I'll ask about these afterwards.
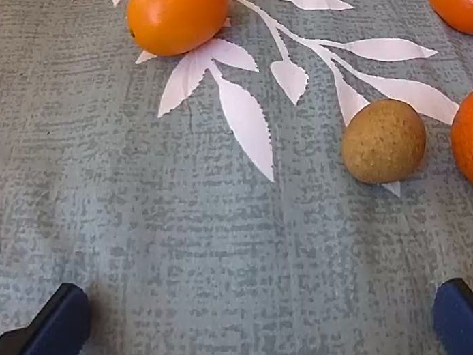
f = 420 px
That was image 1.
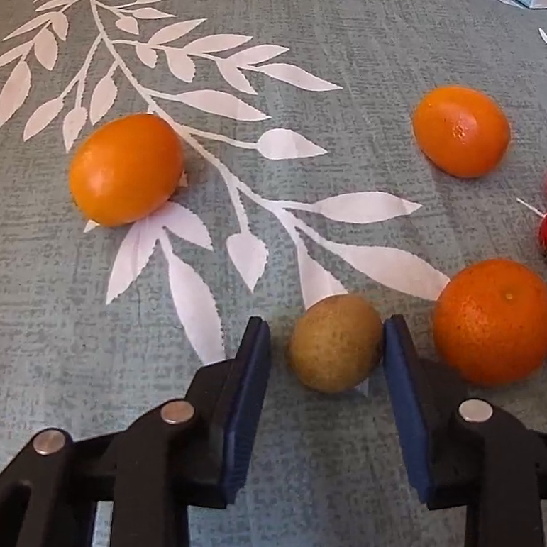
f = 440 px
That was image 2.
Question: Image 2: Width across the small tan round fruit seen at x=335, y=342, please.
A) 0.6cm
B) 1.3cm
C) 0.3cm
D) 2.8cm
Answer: D)

